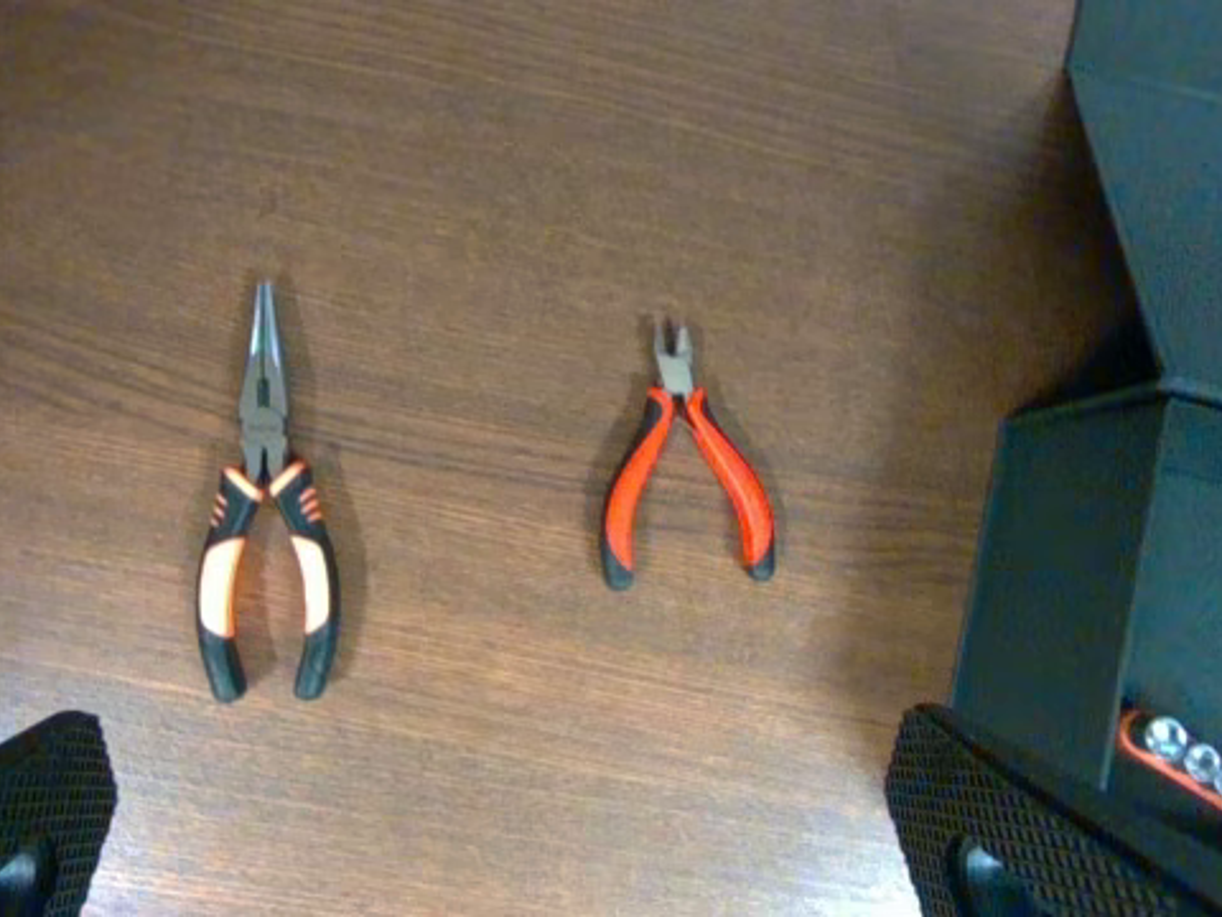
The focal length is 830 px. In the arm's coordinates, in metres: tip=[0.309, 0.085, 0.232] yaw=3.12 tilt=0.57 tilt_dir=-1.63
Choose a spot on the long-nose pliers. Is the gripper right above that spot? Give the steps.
Long-nose pliers: pixel (276, 475)
Where the gripper would land: (485, 609)
Offset right in the picture ≈ -0.083 m
Offset up in the picture ≈ 0.052 m
Picture right, in the arm's axes = (cos(yaw), sin(yaw)) = (cos(3.12), sin(3.12)) = (-1.000, 0.022)
Picture up, in the arm's axes = (-sin(yaw), cos(yaw)) = (-0.022, -1.000)
Move = offset right × picture right + offset up × picture up = -0.083 × (-1.000, 0.022) + 0.052 × (-0.022, -1.000) = (0.082, -0.054) m
Goal = tip + move = (0.309, 0.085) + (0.082, -0.054) = (0.391, 0.031) m
Distance to move = √(0.082² + (-0.054)²) = 0.098 m
Lined up (within 0.02 m)? 0.098 ≥ 0.02, so no
